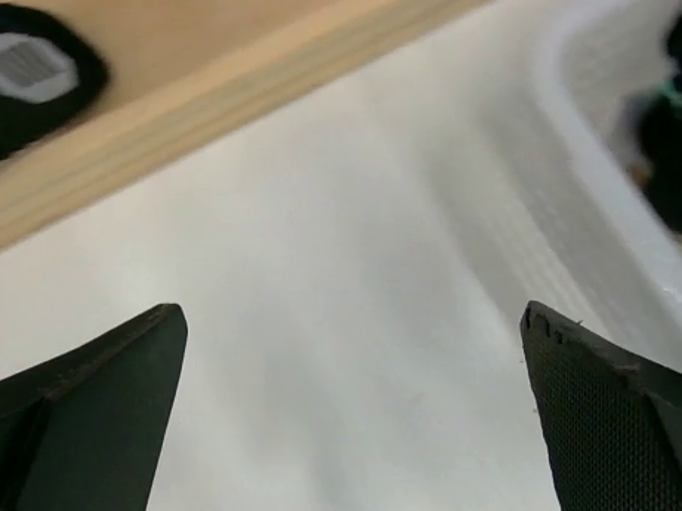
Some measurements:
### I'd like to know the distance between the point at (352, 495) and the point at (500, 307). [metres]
Approx. 0.128 metres.

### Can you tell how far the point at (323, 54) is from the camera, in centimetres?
Approx. 32.5 centimetres.

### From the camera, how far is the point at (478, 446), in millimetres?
Approx. 305 millimetres.

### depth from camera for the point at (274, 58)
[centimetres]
Approx. 30.6 centimetres.

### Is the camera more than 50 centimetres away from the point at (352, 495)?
No.

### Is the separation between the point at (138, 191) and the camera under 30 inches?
Yes.

